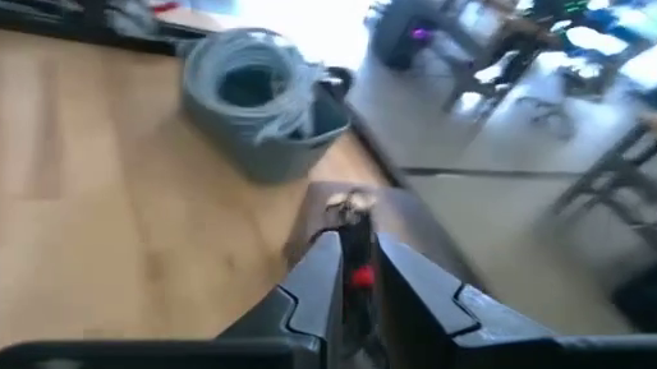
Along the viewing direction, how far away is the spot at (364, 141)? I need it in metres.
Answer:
0.666 m
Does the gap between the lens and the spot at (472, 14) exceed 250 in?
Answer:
nope
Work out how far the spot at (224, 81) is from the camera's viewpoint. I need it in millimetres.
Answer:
532 mm
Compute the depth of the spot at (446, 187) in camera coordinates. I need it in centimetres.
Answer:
264.7 cm
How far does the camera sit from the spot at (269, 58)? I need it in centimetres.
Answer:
52.6 cm
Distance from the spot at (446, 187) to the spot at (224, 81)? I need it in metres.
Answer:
2.296 m
